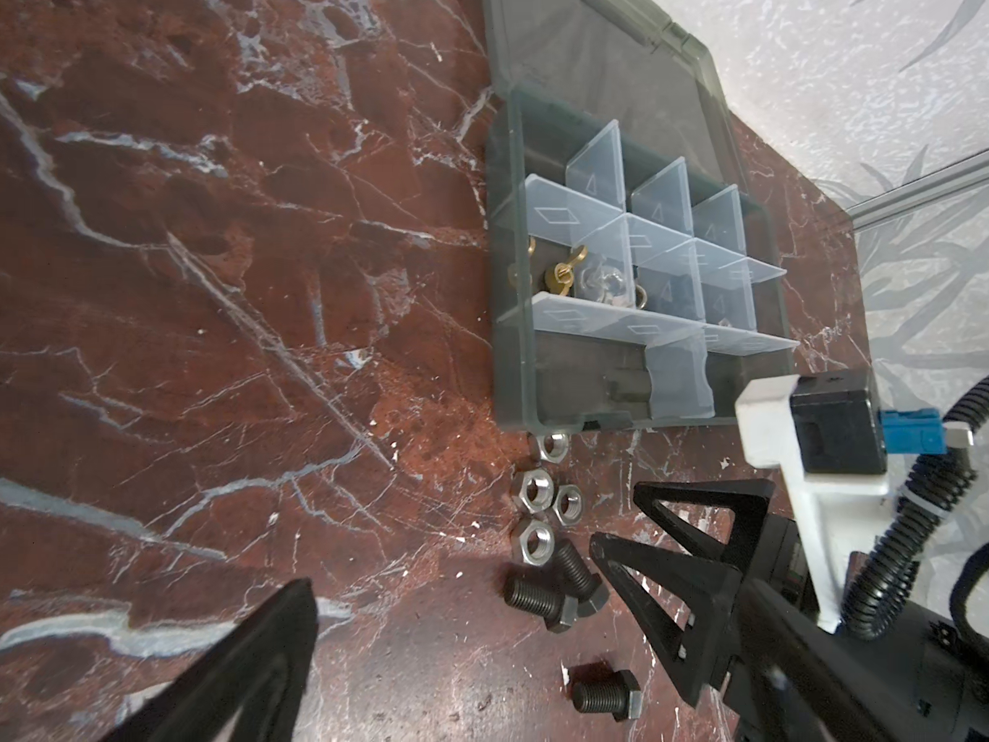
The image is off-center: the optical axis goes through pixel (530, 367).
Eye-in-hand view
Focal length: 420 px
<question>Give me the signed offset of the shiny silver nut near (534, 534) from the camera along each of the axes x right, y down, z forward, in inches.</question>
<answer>(0.1, 3.8, 10.2)</answer>
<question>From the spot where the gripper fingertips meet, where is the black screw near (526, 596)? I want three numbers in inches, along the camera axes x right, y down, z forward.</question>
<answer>(-0.1, 2.8, 5.6)</answer>
